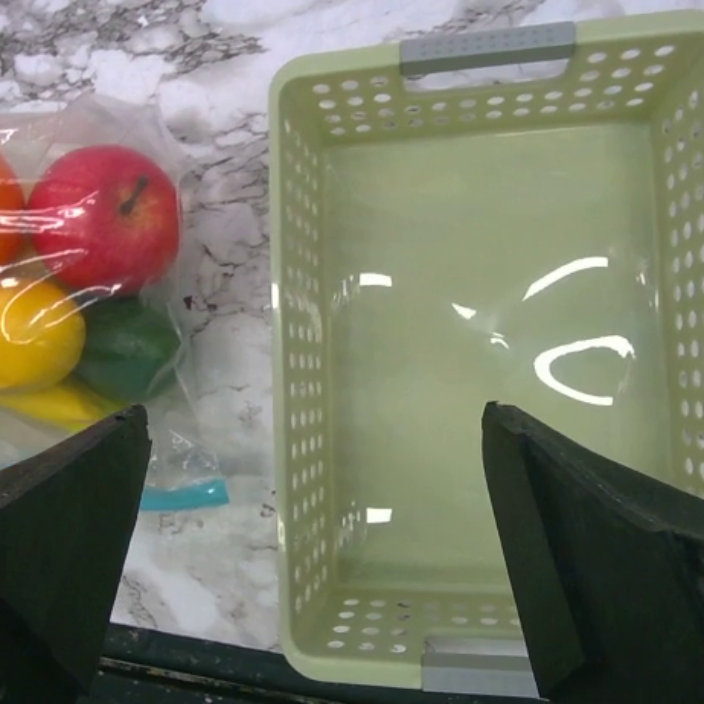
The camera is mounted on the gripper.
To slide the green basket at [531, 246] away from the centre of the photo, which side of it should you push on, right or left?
Left.
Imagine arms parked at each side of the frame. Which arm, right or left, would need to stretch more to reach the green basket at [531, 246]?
Left.
